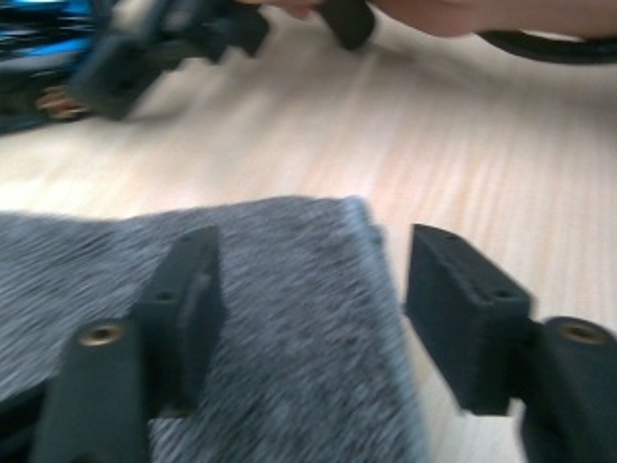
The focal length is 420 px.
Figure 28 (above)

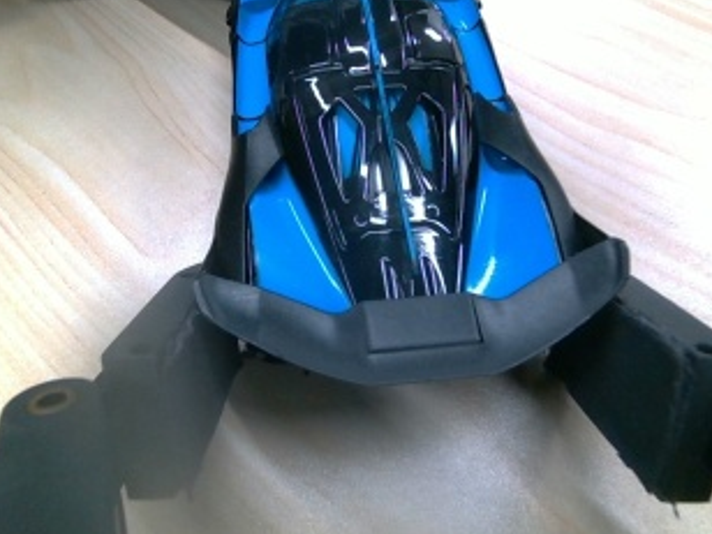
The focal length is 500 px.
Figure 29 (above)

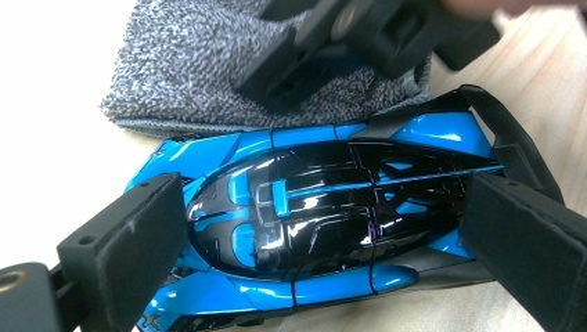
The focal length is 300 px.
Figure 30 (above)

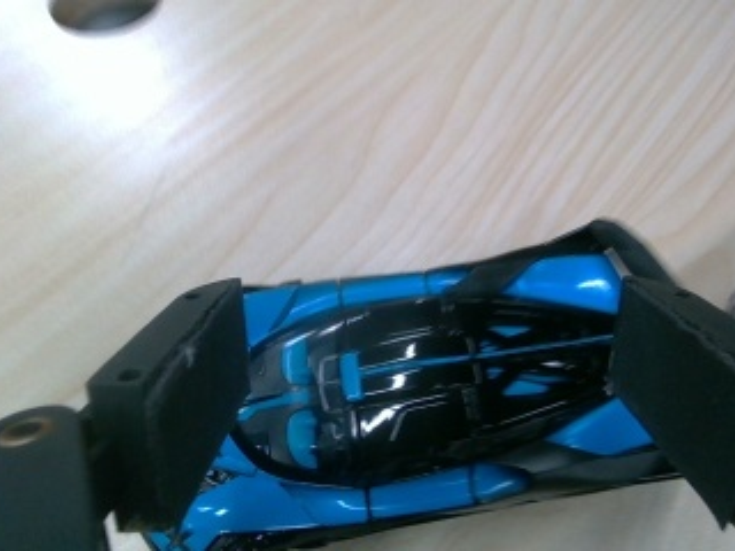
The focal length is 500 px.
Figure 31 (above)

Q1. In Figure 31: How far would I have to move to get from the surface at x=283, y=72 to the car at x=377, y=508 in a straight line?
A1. Approximately 174 millimeters.

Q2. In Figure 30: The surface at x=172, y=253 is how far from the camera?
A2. Approximately 79 millimeters.

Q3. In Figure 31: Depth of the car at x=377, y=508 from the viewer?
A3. Approximately 113 millimeters.

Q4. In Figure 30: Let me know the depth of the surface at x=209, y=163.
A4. Approximately 108 millimeters.

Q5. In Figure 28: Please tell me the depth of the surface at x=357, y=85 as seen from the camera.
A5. Approximately 217 millimeters.

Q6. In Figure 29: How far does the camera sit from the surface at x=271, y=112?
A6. Approximately 90 millimeters.

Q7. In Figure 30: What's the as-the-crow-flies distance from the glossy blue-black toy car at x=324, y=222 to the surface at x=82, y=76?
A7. Approximately 148 millimeters.

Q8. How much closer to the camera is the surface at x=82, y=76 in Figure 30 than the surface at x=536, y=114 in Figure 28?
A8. 72 millimeters.

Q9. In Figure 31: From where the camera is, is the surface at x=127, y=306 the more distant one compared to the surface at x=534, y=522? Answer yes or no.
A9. Yes.

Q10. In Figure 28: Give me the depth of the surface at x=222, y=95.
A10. Approximately 199 millimeters.

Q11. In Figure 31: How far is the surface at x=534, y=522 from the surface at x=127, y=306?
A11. Approximately 137 millimeters.

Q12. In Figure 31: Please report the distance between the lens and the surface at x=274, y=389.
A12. Approximately 125 millimeters.

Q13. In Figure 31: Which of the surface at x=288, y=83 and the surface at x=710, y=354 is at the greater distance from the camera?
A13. The surface at x=288, y=83.

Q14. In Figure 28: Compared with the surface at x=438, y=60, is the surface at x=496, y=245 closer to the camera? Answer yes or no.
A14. Yes.

